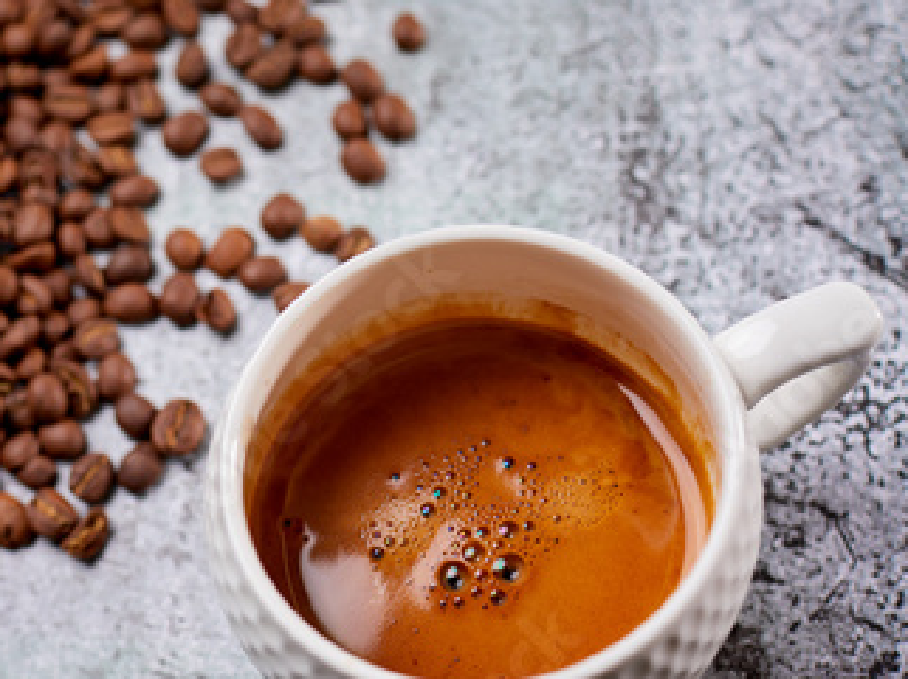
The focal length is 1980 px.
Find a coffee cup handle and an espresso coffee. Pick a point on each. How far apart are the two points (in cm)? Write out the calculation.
Coffee cup handle: pixel (799, 356), depth ≈ 29.4 cm
Espresso coffee: pixel (475, 497), depth ≈ 32.1 cm
Difference across the image ≈ 5.1 cm
Depth difference = 32.1 − 29.4 = 2.7 cm
Total distance = √(difference across the image² + depth difference²) = √(5.1² + 2.7²) = 5.8 cm
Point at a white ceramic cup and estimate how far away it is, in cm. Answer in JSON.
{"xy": [641, 333], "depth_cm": 31.4}
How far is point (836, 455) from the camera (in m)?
0.367
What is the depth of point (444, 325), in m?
0.332
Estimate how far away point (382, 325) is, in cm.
32.7
